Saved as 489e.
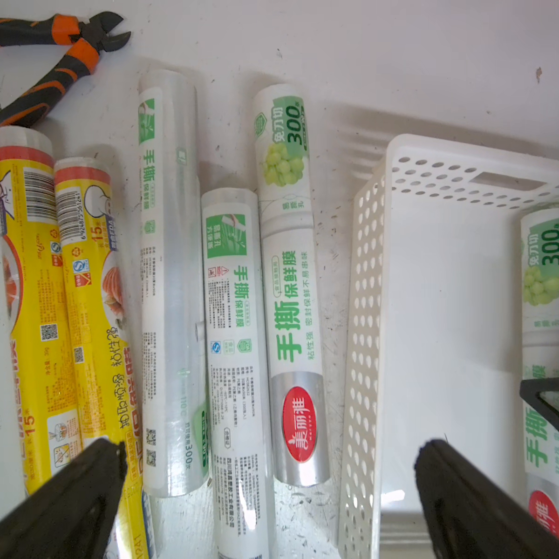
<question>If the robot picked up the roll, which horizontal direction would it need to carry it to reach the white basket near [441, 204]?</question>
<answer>Right.</answer>
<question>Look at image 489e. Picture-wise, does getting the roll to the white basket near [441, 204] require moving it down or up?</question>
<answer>Up.</answer>
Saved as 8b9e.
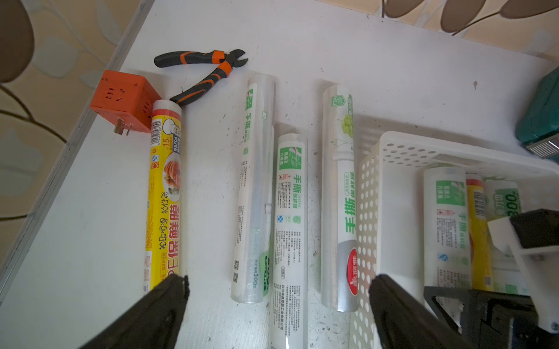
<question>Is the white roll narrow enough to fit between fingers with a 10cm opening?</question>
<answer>Yes.</answer>
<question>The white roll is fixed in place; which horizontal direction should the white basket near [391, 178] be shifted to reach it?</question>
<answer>Left.</answer>
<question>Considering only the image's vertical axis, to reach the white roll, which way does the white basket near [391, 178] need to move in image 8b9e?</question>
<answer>Down.</answer>
